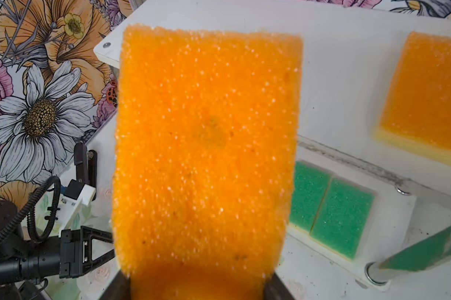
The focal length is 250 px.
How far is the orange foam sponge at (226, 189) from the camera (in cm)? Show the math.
Real size ≈ 6.2 cm
Opposite edges: (113, 182), (291, 193)
Size in the image = √((291 − 113)² + (193 − 182)²) = 178 px
Distance = focal length × real size ÷ size in the image = 250 × 6.2 ÷ 178 = 8.7 cm
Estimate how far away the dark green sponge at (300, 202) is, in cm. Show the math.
Real size ≈ 11.0 cm
Opposite edges: (292, 223), (314, 167)
Size in the image = √((314 − 292)² + (223 − 167)²) = 60 px
Distance = focal length × real size ÷ size in the image = 250 × 11.0 ÷ 60 = 45.8 cm
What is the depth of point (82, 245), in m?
0.379
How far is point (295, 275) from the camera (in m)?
0.464
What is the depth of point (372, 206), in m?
0.439
